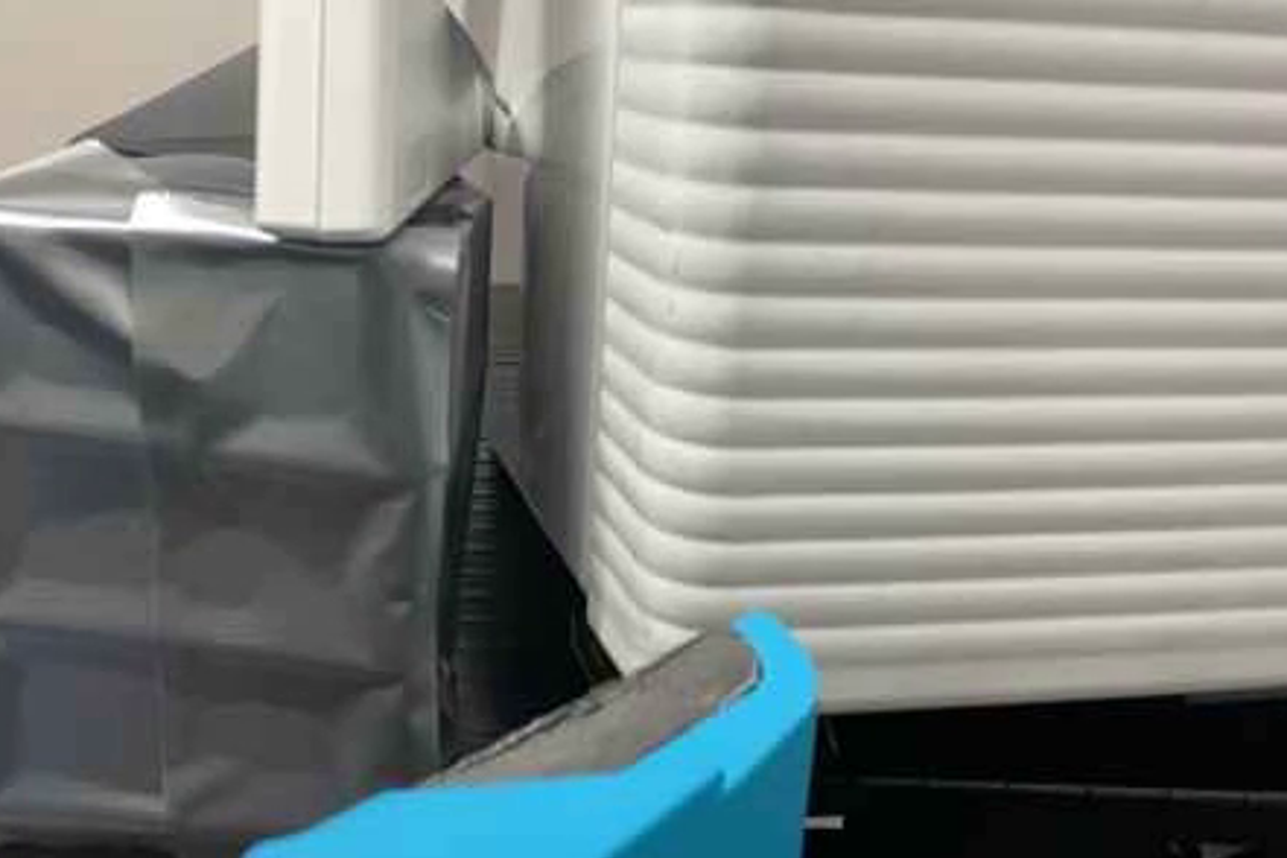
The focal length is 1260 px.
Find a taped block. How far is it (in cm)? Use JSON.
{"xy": [185, 518], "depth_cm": 21.1}
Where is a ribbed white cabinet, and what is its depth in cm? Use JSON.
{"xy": [1028, 223], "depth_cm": 18.2}
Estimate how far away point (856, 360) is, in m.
0.19
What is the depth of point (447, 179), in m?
0.23
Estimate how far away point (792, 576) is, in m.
0.20
